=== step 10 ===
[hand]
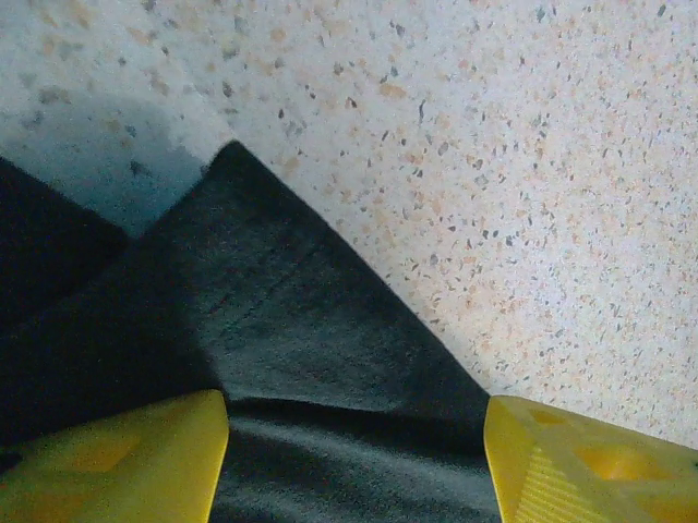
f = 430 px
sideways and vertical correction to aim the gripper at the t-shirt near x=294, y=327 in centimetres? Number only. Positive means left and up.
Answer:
[+1.4, +1.3]
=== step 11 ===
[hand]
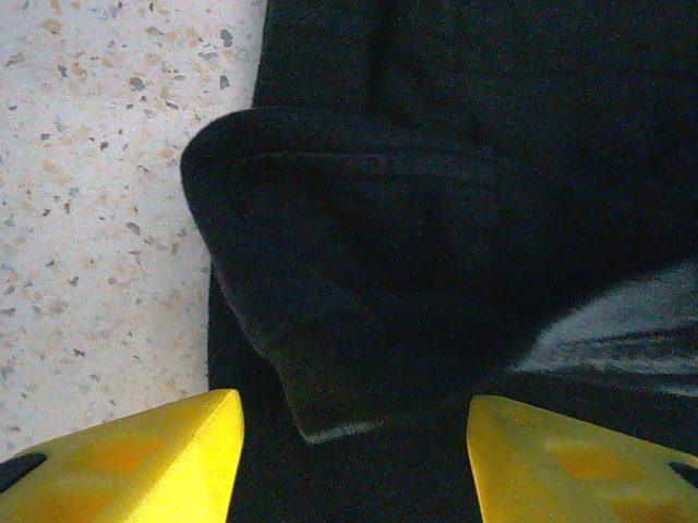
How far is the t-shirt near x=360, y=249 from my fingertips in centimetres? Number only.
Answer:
4.1
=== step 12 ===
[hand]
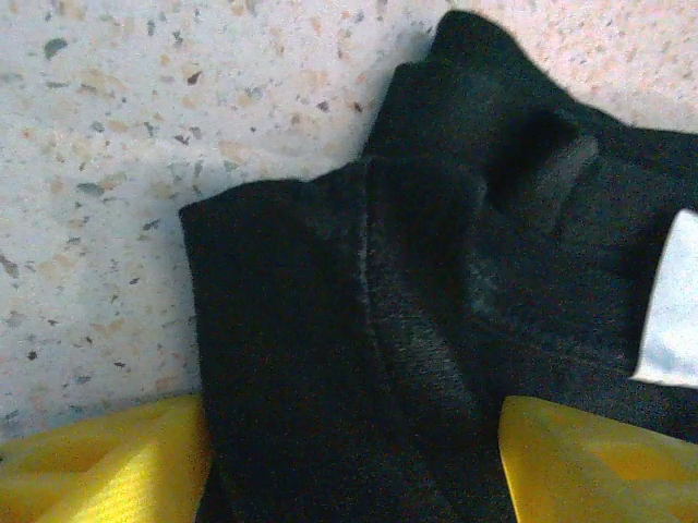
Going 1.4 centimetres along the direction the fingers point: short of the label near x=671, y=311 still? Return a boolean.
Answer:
true
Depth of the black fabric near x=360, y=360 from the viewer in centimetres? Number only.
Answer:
8.0
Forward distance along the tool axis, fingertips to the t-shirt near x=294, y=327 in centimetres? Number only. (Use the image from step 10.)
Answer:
1.5
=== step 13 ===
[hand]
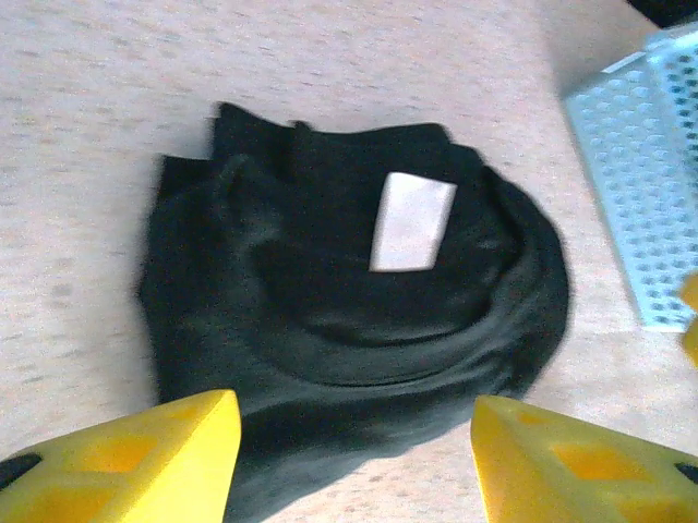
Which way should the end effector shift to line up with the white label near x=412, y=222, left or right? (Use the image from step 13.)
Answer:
right
